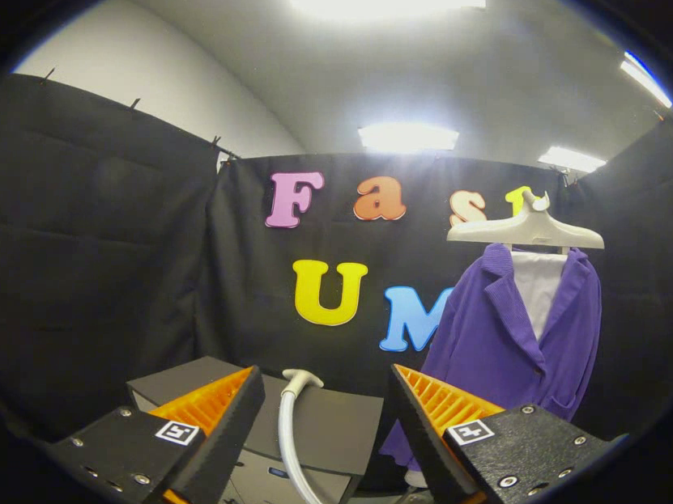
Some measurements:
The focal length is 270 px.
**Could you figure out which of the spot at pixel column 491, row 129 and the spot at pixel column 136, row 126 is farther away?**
spot at pixel column 491, row 129

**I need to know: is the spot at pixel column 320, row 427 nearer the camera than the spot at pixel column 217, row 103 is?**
yes

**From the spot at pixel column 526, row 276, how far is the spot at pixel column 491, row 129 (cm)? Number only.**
291.5

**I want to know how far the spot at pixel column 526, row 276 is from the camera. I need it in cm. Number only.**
40.1

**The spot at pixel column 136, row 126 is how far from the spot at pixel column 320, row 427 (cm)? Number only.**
133.1

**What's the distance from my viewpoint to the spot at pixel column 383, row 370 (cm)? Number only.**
97.4

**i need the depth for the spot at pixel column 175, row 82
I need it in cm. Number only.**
111.4

